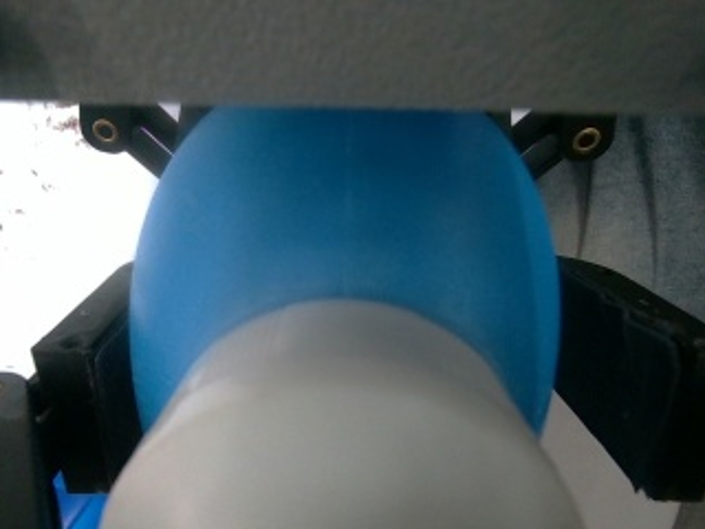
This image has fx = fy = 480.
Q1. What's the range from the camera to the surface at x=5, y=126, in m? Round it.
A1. Depth: 0.24 metres.

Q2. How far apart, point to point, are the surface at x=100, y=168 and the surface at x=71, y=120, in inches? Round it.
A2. ~1 inch

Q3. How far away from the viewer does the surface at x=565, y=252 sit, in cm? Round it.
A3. Its depth is about 36 centimetres.

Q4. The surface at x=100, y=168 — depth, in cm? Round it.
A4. About 25 centimetres from the camera.

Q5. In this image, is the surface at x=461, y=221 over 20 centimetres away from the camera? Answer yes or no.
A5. No.

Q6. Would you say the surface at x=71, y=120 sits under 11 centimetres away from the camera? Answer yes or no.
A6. No.

